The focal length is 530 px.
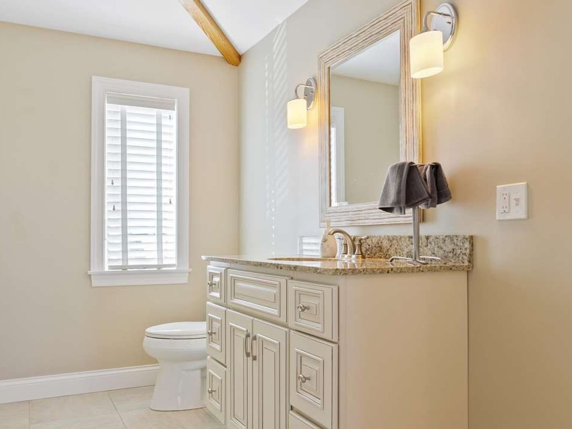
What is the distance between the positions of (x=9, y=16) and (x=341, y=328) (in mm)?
2794

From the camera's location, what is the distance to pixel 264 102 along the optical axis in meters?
3.41

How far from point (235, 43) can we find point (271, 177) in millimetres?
1030

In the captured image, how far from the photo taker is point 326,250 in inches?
95.3

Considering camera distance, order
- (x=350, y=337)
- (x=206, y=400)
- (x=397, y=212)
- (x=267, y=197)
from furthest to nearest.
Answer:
1. (x=267, y=197)
2. (x=206, y=400)
3. (x=397, y=212)
4. (x=350, y=337)

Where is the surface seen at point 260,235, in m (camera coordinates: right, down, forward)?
(-0.17, 0.13, 3.46)

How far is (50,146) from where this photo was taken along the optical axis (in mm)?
3247

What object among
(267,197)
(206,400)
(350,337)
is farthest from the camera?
(267,197)

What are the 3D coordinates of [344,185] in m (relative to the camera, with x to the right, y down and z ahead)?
(0.28, -0.14, 2.52)

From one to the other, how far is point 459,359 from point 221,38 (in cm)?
261

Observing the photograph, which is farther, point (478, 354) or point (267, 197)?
point (267, 197)

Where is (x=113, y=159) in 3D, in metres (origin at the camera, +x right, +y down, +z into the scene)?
(-1.12, -0.36, 3.41)

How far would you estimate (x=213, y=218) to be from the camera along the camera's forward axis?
12.2ft

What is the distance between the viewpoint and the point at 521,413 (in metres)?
1.61

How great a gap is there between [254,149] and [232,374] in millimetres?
1643

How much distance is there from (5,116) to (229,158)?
1.44 metres

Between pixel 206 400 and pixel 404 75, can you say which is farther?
pixel 206 400

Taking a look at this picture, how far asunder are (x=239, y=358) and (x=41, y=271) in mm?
1595

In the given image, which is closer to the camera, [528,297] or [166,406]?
[528,297]

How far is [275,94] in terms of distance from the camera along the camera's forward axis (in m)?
3.26

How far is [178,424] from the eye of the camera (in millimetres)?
2745

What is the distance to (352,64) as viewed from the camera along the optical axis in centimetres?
247

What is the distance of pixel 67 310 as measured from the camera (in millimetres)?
3268
